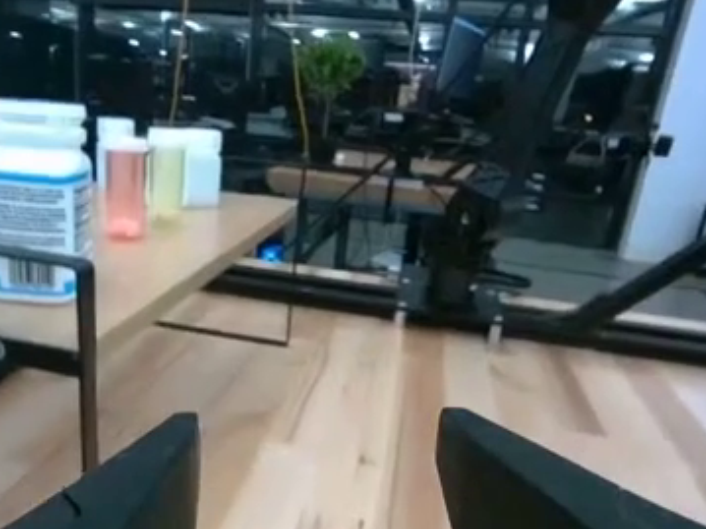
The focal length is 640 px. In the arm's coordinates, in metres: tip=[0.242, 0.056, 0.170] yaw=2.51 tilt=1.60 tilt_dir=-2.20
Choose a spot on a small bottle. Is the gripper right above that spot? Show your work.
Small bottle: at (124, 152)
Spot straight below the gripper: below the image
Offset right in the image ~ -0.096 m
Offset up in the image ~ 0.299 m
Image right, in the arm's axes = (cos(yaw), sin(yaw)) = (cos(2.51), sin(2.51)) = (-0.807, 0.590)
Image up, in the arm's axes = (-sin(yaw), cos(yaw)) = (-0.590, -0.807)
Move = offset right * image right + offset up * image up = -0.096 * (-0.807, 0.590) + 0.299 * (-0.590, -0.807) = (-0.099, -0.298) m
Target = tip + move = (0.242, 0.056) + (-0.099, -0.298) = (0.143, -0.242) m
Length of the move = sqrt((-0.099)**2 + (-0.298)**2) = 0.314 m
Lined up (within 0.02 m)? 0.314 >= 0.02, so no
